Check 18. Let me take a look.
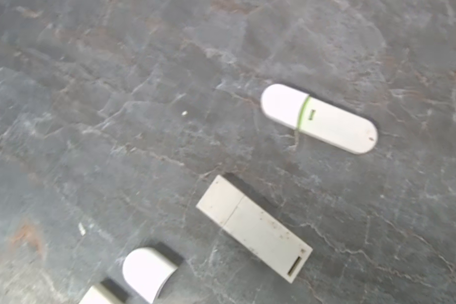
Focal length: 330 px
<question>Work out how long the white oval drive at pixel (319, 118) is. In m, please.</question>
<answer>0.062</answer>
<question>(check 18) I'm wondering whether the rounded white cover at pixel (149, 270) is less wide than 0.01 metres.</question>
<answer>No.</answer>
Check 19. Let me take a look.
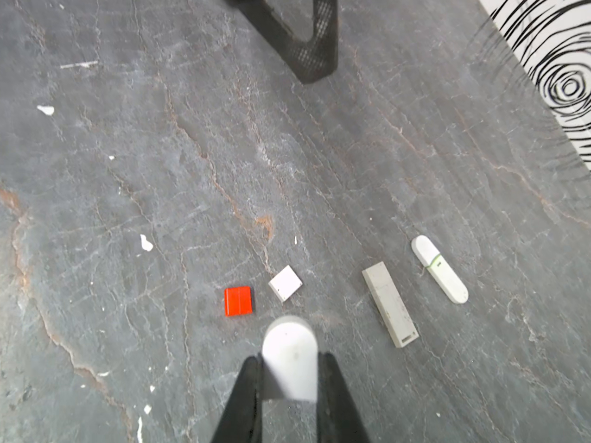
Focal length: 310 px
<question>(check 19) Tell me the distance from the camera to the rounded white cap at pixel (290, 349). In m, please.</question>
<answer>0.091</answer>
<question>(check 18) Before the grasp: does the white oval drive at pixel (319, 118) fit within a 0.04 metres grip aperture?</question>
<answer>Yes.</answer>
